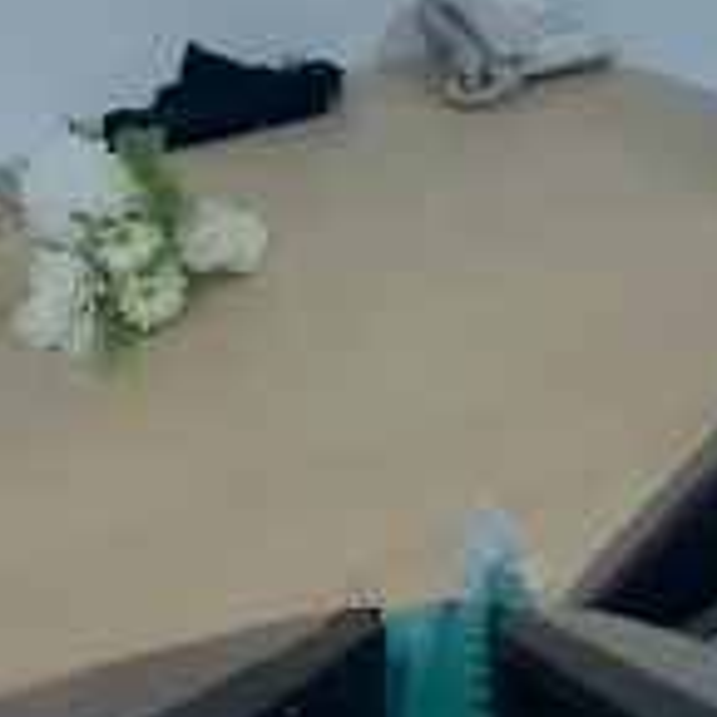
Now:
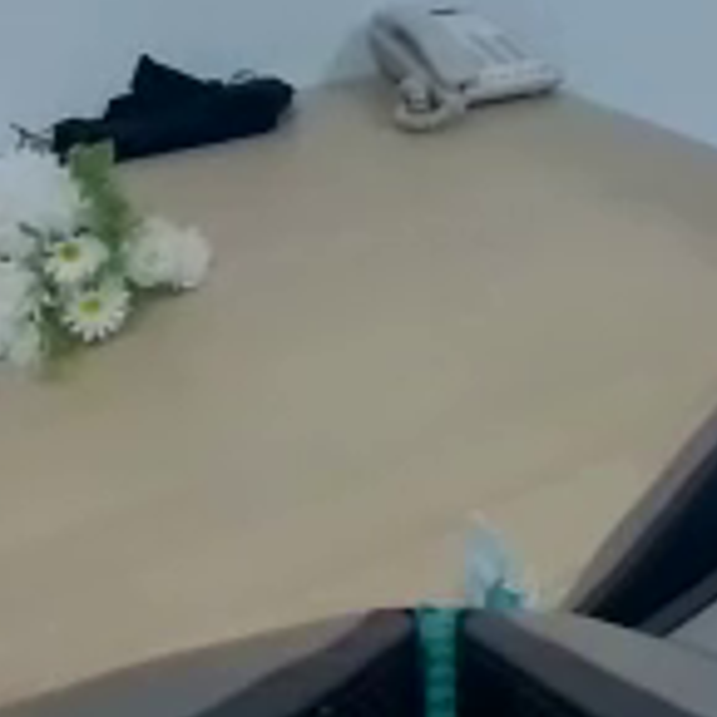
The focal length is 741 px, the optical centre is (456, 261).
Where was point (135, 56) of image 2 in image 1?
[183, 45]
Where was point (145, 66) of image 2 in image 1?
[193, 54]
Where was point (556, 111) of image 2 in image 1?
[610, 83]
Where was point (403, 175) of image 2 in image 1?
[456, 154]
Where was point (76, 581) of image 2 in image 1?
[135, 575]
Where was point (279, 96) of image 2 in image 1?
[329, 78]
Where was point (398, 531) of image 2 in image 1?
[467, 518]
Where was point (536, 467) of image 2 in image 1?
[609, 448]
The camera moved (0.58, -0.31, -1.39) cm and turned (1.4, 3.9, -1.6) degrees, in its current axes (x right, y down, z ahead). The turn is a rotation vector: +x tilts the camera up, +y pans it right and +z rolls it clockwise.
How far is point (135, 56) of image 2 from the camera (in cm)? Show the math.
Match in image 1: (183, 45)
Lens distortion: too large to triangulate
Estimated depth ≈ 77.5 cm
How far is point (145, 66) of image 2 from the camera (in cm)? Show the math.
Match in image 1: (193, 54)
Lens distortion: too large to triangulate
Estimated depth ≈ 77.6 cm
